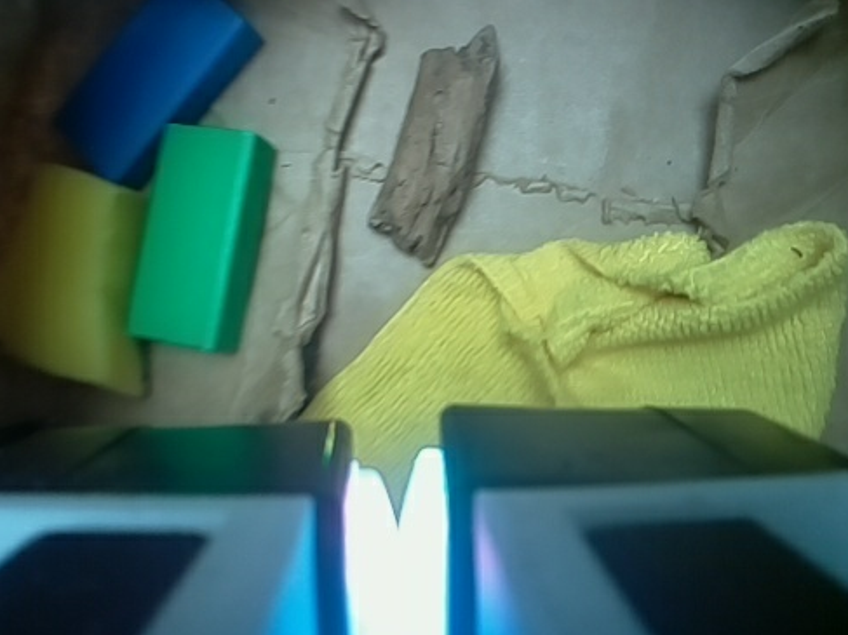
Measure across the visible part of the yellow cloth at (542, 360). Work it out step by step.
Physical size ≈ 12.8 cm
Endpoints: (319, 395), (843, 315)
Apparent size = √((843 − 319)² + (395 − 315)²) = 530 px
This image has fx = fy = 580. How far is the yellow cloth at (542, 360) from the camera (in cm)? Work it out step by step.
Distance = focal length × physical size ÷ apparent size = 580 × 12.8 ÷ 530 = 14.0 cm
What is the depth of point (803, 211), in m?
0.15
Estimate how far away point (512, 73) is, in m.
0.16
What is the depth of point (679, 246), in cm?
12.8
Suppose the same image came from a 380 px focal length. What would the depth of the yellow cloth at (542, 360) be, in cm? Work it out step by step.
Distance = focal length × physical size ÷ apparent size = 380 × 12.8 ÷ 530 = 9.2 cm
